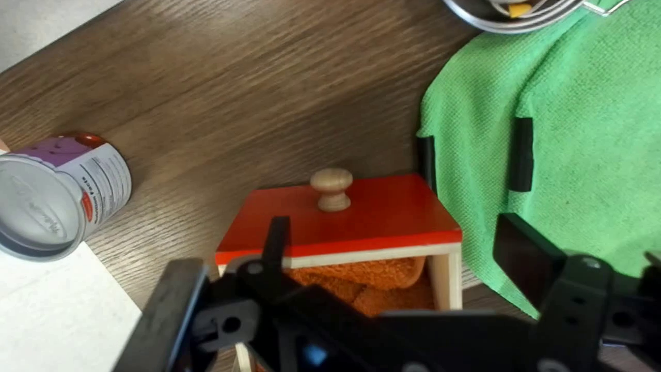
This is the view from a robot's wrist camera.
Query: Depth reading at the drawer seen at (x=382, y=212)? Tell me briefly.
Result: Relative to the camera, the drawer seen at (x=382, y=212) sits at a depth of 20.9 centimeters.
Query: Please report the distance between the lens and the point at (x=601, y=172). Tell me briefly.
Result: The distance from the camera to the point at (x=601, y=172) is 24.6 centimeters.
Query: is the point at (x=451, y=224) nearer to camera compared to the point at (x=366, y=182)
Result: yes
